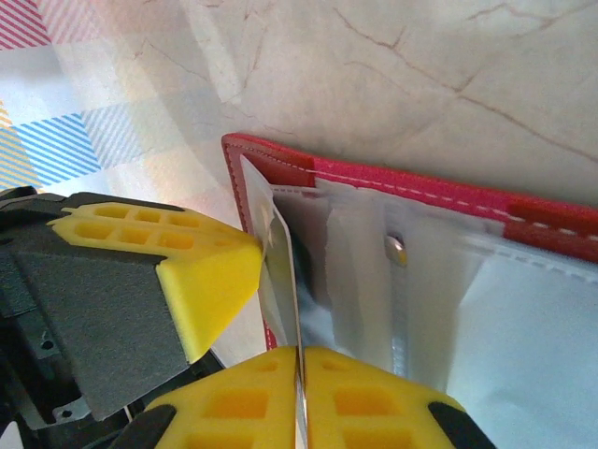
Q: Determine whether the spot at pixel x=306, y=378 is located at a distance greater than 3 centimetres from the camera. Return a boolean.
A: True
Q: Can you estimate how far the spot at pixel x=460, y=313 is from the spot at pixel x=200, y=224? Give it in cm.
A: 8.9 centimetres
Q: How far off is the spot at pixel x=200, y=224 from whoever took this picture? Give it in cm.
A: 12.8 centimetres
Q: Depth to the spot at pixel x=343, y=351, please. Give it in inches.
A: 4.2 inches
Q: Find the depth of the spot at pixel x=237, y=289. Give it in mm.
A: 118 millimetres
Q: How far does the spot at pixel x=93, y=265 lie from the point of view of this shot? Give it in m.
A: 0.093 metres
